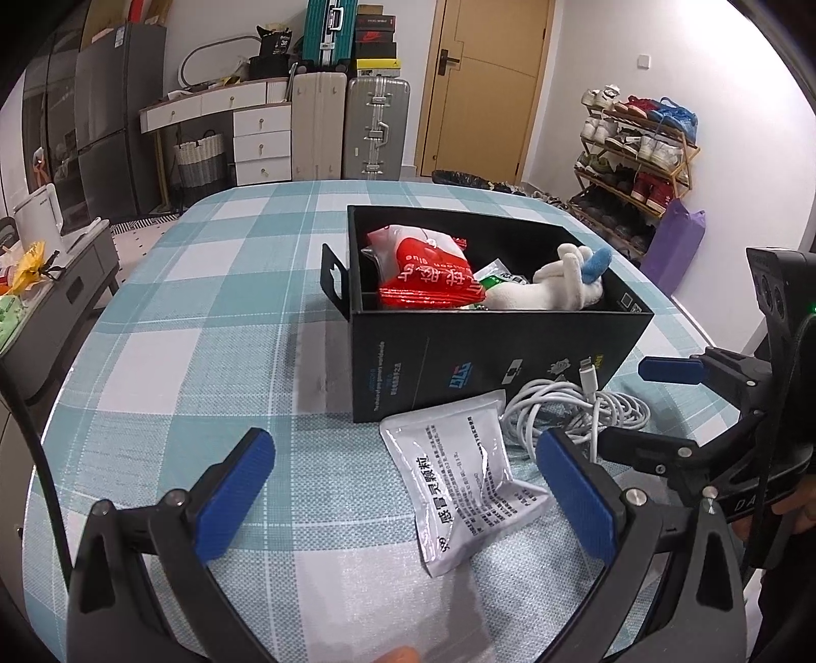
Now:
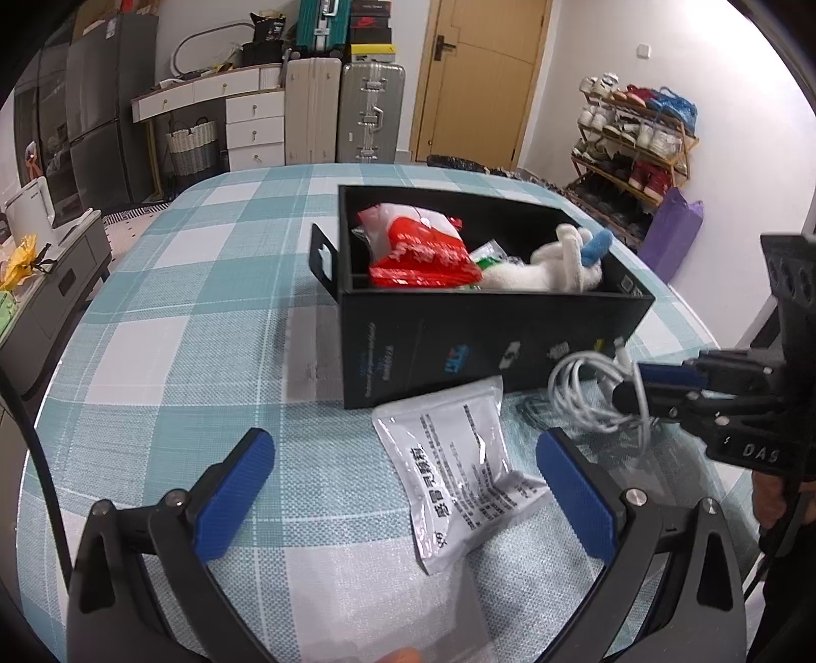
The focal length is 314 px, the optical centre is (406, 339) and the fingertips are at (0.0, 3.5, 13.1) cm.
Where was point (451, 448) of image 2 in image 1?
[455, 457]
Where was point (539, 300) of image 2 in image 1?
[541, 318]
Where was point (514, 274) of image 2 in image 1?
[517, 293]
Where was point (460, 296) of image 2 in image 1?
[464, 314]
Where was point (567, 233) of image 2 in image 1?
[567, 252]
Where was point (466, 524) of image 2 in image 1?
[468, 529]
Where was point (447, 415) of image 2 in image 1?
[452, 427]
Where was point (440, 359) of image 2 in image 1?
[446, 376]
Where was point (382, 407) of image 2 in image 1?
[390, 419]
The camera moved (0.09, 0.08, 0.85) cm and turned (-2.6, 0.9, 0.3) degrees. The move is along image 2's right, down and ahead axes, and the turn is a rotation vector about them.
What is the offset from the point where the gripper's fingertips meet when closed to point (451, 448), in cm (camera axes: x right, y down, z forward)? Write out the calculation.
Match in image 1: (455, 457)
Lens distortion: small
Corrected for the turn = (455, 457) rotated by (2.6, -0.9, -0.3) degrees = (450, 441)
Shift in y = 441 − 448 = -7 px, too small to triangulate
Depth by eye ≈ 14.2 cm
Right of the camera ≈ 2.2 cm
Down from the camera ≈ 5.2 cm
From the fingertips = (right, down, depth) − fingertips = (2.2, 5.2, 14.2) − (0.0, 3.5, 13.1) = (2.2, 1.7, 1.1) cm
Between the fingers? no
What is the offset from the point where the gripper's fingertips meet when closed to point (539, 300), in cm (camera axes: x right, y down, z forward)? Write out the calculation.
Match in image 1: (541, 318)
Lens distortion: small
Corrected for the turn = (541, 318) rotated by (2.6, -0.9, -0.3) degrees = (536, 303)
Shift in x = 536 − 539 = -3 px, too small to triangulate
Depth by eye ≈ 12.6 cm
Right of the camera ≈ 5.7 cm
Down from the camera ≈ -1.7 cm
From the fingertips = (right, down, depth) − fingertips = (5.7, -1.7, 12.6) − (0.0, 3.5, 13.1) = (5.7, -5.2, -0.5) cm
Between the fingers? no
